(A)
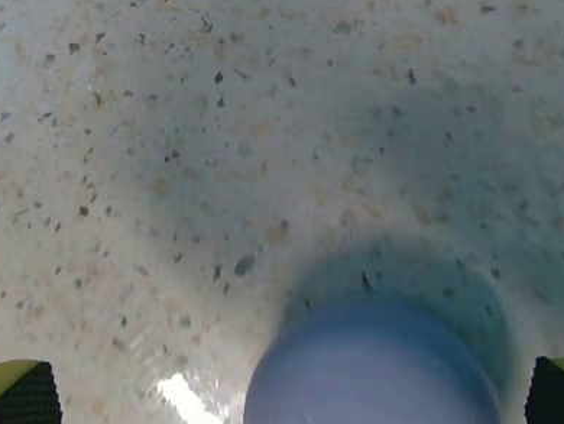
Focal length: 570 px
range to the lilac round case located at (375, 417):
10.4 cm
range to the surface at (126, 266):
13.4 cm
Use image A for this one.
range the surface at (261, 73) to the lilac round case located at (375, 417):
7.2 cm
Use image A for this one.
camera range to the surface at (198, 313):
13.1 cm
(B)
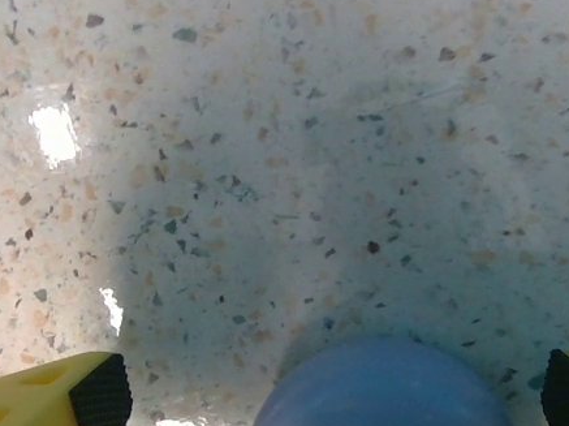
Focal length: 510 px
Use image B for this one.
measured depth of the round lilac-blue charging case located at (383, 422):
8.6 cm
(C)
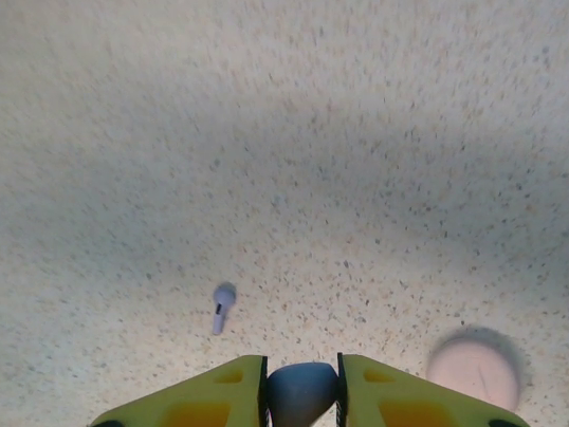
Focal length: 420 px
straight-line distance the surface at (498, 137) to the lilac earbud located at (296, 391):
25.6 cm
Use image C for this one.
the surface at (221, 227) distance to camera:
32.2 cm
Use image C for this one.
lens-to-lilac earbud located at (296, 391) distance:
8.7 cm
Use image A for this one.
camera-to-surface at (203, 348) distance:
13.1 cm
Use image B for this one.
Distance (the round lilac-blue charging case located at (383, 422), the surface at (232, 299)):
3.7 cm
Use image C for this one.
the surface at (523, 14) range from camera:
30.2 cm
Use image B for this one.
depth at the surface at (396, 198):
9.5 cm
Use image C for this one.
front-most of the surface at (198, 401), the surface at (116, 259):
the surface at (198, 401)
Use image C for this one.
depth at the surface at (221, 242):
31.7 cm
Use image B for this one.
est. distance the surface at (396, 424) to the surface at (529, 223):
4.3 cm
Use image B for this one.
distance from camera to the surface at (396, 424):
8.5 cm
